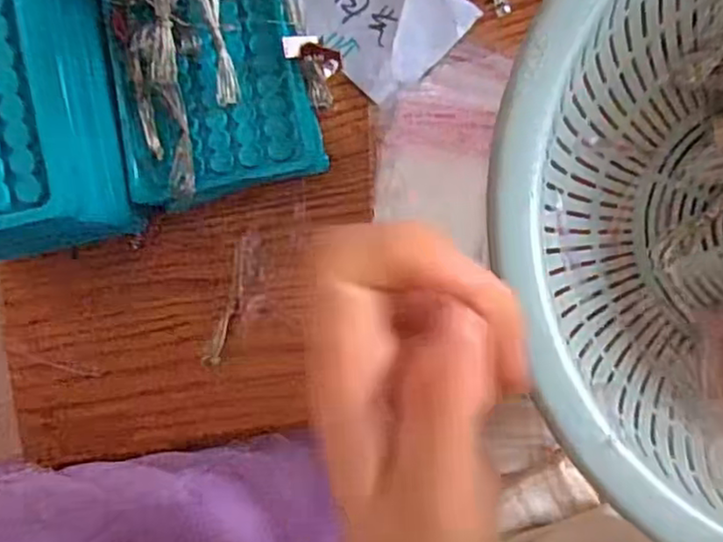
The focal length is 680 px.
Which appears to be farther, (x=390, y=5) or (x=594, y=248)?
(x=390, y=5)

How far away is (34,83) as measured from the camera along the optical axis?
11.41 inches

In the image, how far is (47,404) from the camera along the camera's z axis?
381 millimetres

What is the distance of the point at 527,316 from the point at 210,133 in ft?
0.643

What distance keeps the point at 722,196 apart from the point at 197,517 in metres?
0.284

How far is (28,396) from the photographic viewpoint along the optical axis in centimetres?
38.4

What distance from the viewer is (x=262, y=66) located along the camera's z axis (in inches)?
13.76

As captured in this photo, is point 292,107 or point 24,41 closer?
point 24,41

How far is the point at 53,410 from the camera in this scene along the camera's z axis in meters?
0.382

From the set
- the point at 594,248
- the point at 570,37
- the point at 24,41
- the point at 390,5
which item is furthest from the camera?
the point at 390,5

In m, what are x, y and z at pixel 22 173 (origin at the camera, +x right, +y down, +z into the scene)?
(-0.143, -0.041, 0.291)

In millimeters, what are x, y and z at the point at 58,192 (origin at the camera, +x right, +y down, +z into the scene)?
(-128, -33, 292)

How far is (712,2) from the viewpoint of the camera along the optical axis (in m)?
0.299

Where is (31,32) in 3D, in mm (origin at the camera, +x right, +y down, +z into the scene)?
(-138, -100, 292)

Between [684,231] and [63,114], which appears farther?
[684,231]

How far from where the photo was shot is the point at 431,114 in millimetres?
348

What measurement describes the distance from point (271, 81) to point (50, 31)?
0.101m

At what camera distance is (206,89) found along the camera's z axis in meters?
0.351

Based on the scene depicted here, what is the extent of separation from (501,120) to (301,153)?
0.136 metres

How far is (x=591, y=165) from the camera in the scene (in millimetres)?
318

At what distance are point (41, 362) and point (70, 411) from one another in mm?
31

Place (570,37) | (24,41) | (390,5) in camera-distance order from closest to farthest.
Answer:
(570,37)
(24,41)
(390,5)

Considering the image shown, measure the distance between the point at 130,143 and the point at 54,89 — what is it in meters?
0.054
